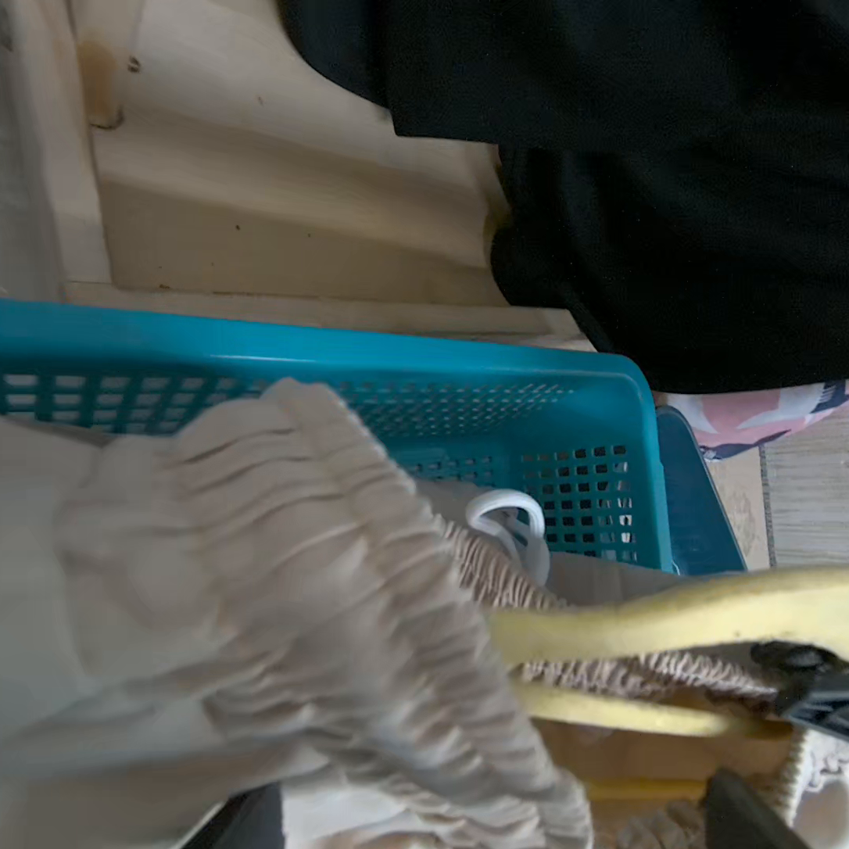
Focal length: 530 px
Quick one: lateral offset from the jaws to the blue bin at (535,421)? In cm, please. Roughly is fine.
right 2 centimetres
Measured only along the gripper's pointing direction, how far away from the fingertips is the blue bin at (535,421)? In cm, please. Roughly is fine.
approx. 23 centimetres
